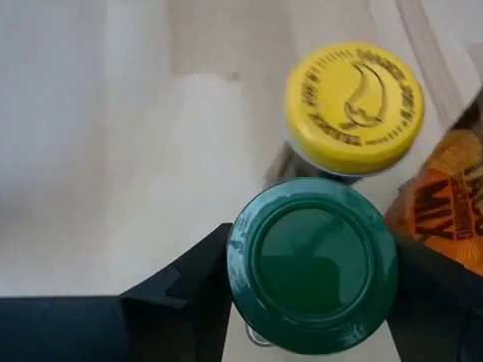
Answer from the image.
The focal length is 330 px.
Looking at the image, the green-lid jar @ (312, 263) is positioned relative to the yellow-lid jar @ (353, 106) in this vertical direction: down.
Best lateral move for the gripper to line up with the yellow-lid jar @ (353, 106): right.
